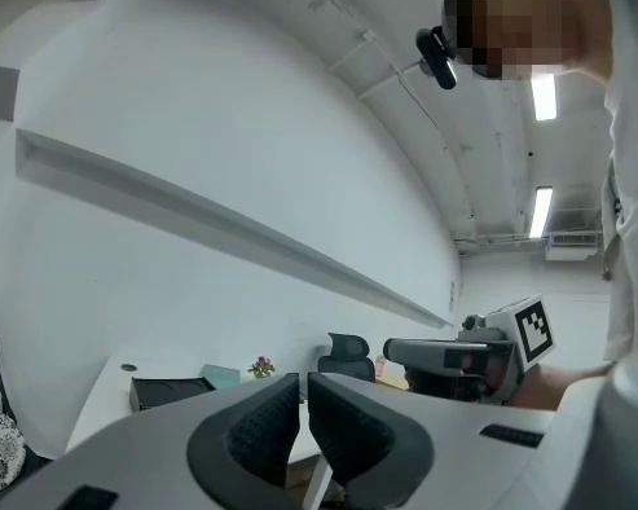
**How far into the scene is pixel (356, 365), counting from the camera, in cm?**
Maybe 108.2 centimetres.

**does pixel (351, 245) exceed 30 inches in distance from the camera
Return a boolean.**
true

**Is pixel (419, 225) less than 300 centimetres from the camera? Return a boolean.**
true

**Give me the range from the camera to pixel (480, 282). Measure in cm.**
Roughly 360.4 centimetres.

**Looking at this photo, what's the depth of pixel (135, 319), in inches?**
22.0 inches from the camera.

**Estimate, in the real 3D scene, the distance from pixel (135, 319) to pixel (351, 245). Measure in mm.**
Straight line: 1205 millimetres.

